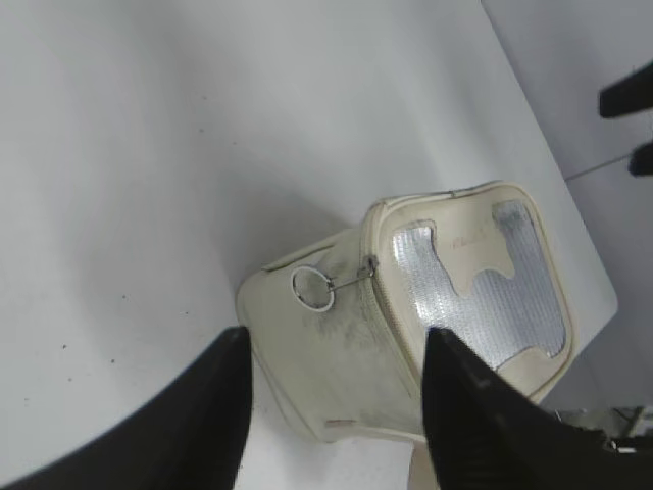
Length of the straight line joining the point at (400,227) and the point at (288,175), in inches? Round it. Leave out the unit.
7
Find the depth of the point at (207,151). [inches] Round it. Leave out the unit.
15
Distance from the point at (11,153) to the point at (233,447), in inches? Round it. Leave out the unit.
11
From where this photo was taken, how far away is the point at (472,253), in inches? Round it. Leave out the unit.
13
